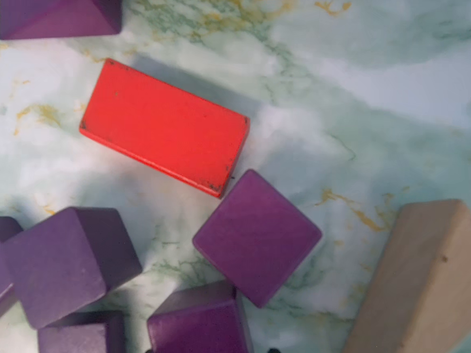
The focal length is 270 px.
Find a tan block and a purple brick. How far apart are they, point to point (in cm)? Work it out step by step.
Tan block: pixel (449, 272), depth ≈ 7.7 cm
Purple brick: pixel (255, 238), depth ≈ 8.4 cm
Difference across the image ≈ 5.4 cm
Depth difference = 8.4 - 7.7 = 0.7 cm
Total distance = sqrt(difference across the image^2 + depth difference^2) = sqrt(5.4^2 + 0.7^2) = 5.4 cm
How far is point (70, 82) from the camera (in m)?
0.122
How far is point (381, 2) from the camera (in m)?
0.110
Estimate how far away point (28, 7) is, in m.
0.115
